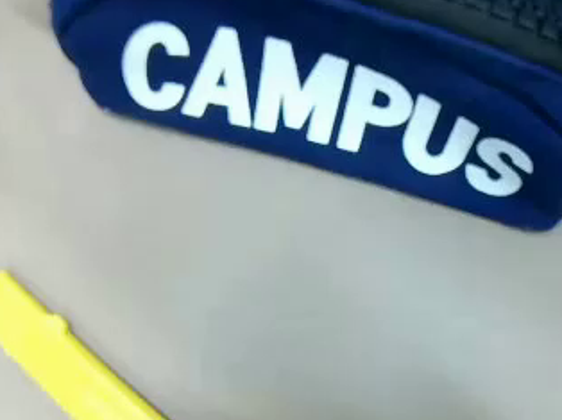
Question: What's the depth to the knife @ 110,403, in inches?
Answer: 9.0 inches.

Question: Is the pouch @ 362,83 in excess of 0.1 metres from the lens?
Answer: Yes.

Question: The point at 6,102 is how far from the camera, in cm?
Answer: Close to 26.5 centimetres.

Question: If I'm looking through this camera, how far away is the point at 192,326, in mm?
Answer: The camera is 244 millimetres from the point at 192,326.

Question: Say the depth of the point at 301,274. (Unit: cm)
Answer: Its depth is about 24.8 centimetres.

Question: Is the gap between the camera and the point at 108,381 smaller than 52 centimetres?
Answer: Yes.

